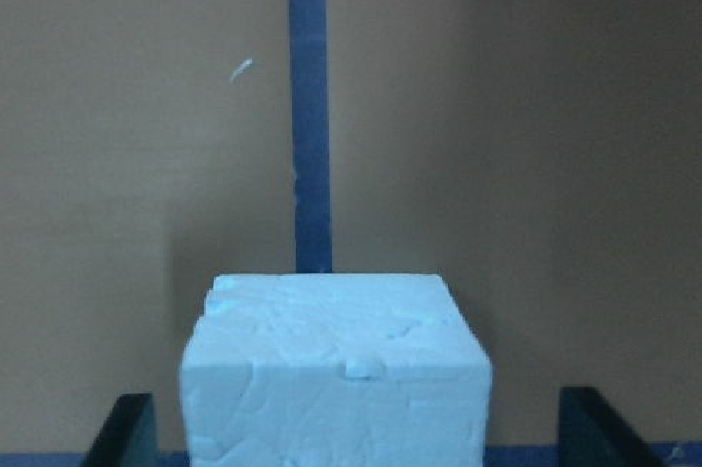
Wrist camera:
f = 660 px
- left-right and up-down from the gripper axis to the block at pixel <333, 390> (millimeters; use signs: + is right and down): -6, -19
